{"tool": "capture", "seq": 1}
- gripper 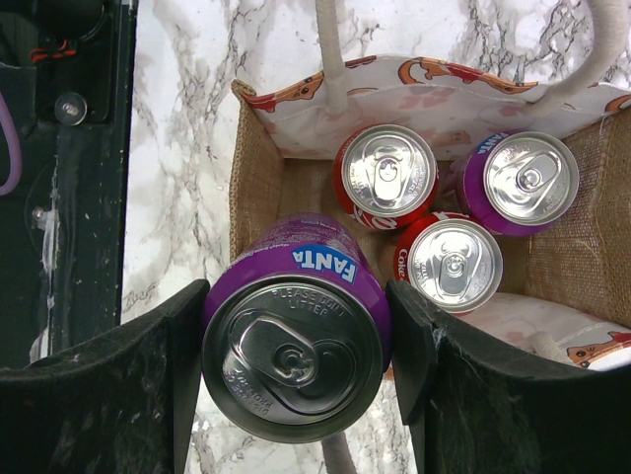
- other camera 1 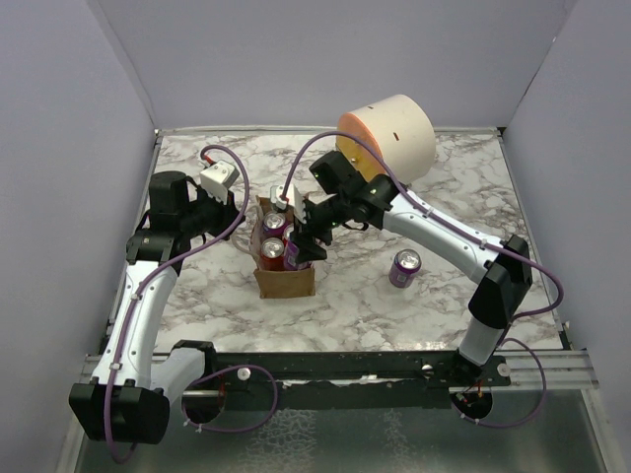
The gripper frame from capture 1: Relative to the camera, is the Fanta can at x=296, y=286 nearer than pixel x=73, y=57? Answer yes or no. Yes
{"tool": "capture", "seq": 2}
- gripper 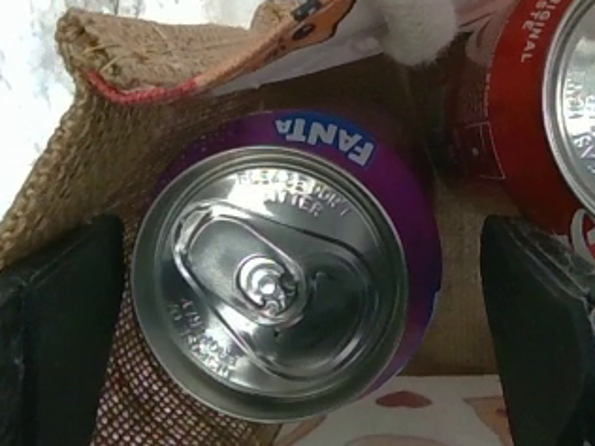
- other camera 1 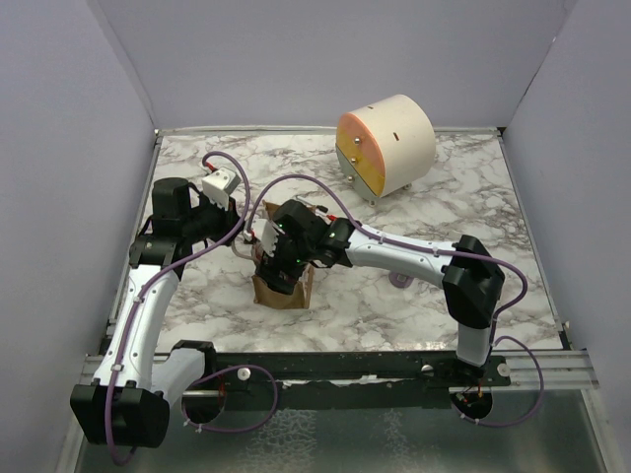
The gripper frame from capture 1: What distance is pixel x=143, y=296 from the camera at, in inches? Roughly 13.8 in
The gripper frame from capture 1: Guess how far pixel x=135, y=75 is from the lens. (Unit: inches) Roughly 13.8 in
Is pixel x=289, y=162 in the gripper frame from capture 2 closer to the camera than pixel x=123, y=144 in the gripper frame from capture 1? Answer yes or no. Yes
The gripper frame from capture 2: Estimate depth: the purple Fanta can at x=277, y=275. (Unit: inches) Roughly 5.5 in
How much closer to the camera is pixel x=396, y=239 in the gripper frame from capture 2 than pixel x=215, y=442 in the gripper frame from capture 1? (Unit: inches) 8.2 in
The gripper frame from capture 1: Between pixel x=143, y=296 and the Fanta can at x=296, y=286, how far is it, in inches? Roughly 11.2 in
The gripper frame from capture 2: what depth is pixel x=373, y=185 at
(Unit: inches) Roughly 5.4 in
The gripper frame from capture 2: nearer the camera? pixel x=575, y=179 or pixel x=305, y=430 Pixel x=575, y=179
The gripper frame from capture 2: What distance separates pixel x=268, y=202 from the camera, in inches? Roughly 5.4 in
